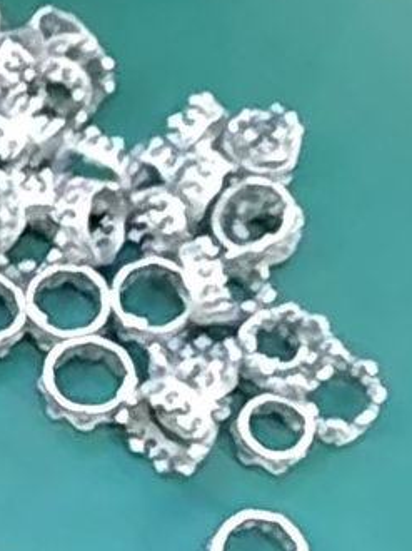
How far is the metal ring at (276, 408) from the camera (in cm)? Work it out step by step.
Endpoints: (230, 430), (317, 430)
Real size ≈ 2.6 cm
Apparent size = 317 - 230 = 87 px
Focal length ≈ 1130 px
Depth = focal length * real size / apparent size = 1130 * 2.6 / 87 = 33.8 cm
